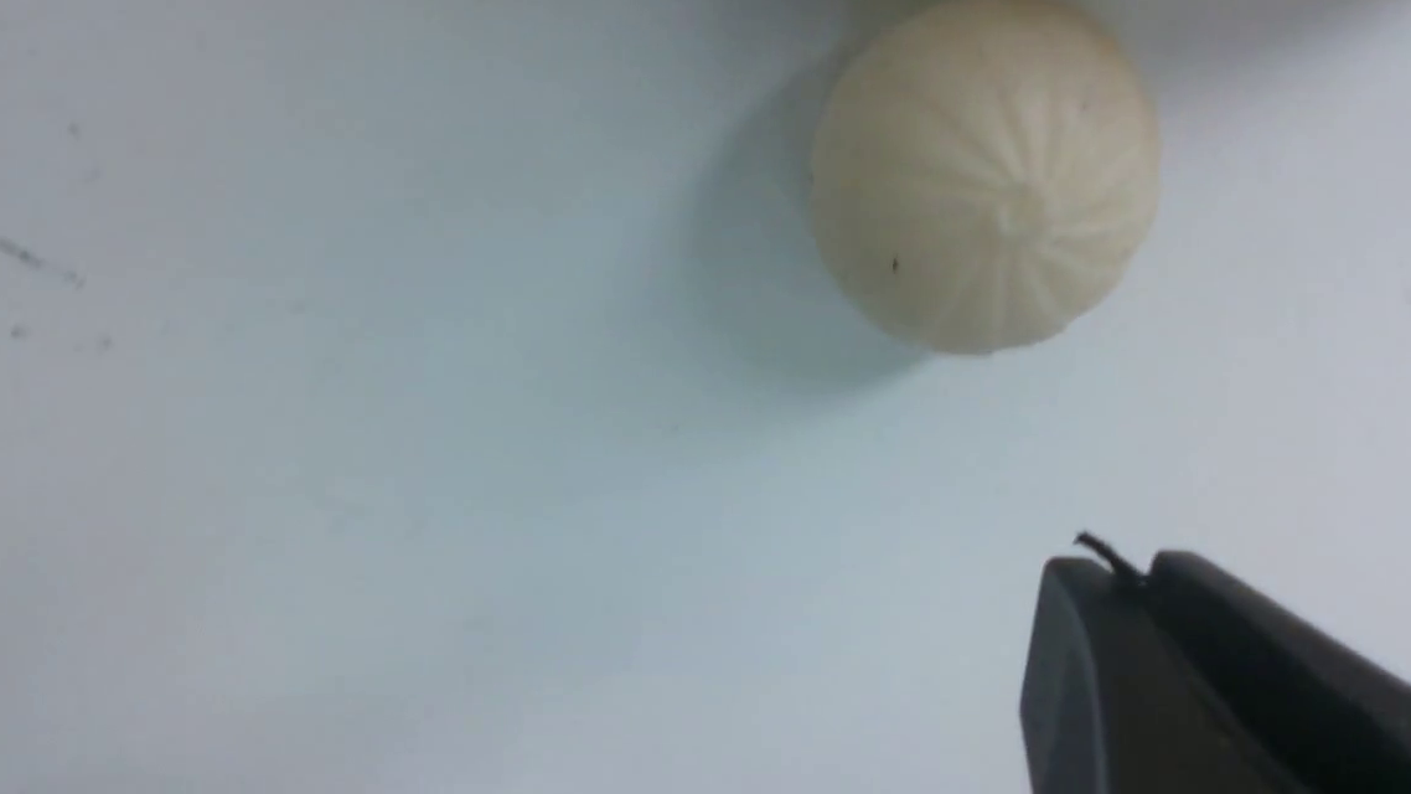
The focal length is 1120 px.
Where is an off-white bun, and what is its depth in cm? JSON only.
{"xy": [987, 144], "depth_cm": 15.3}
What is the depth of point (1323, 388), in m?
0.202
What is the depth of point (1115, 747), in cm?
8.5
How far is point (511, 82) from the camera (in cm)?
18.2
